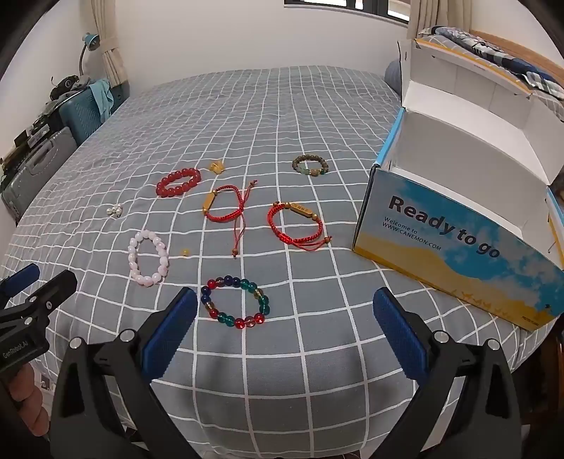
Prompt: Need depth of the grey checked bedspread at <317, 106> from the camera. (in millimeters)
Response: 620 mm

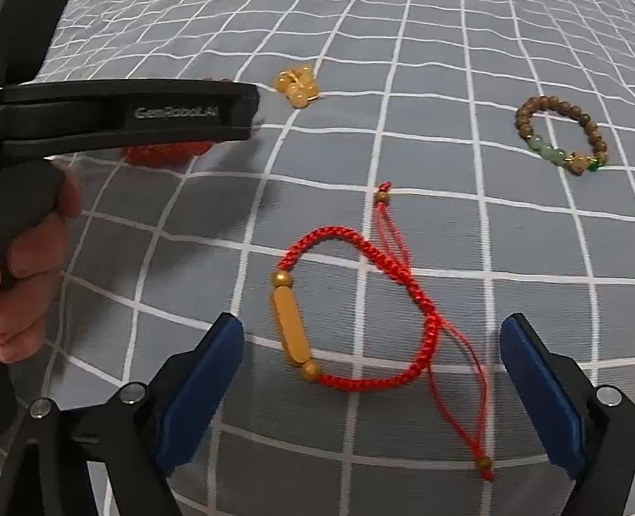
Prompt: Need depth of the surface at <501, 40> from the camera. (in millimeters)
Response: 221 mm

